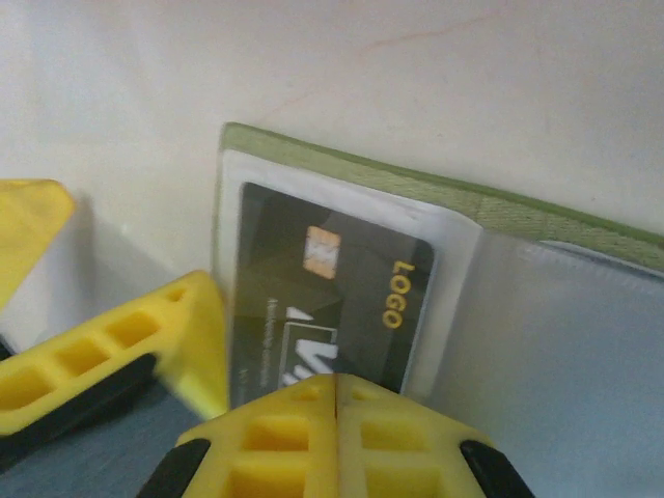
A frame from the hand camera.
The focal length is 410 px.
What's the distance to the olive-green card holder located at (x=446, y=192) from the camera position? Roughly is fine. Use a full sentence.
The z-distance from the camera to the olive-green card holder located at (x=446, y=192) is 8 centimetres.

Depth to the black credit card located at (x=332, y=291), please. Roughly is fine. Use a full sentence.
The camera is separated from the black credit card located at (x=332, y=291) by 10 centimetres.

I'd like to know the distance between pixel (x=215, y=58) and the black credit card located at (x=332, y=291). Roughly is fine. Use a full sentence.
The straight-line distance between pixel (x=215, y=58) and the black credit card located at (x=332, y=291) is 8 centimetres.

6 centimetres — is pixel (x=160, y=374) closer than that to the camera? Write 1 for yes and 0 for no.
0

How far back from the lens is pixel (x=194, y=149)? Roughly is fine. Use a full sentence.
The range from the camera to pixel (x=194, y=149) is 13 centimetres.

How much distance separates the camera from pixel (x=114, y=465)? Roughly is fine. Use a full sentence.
Looking through the camera, pixel (x=114, y=465) is about 8 centimetres away.

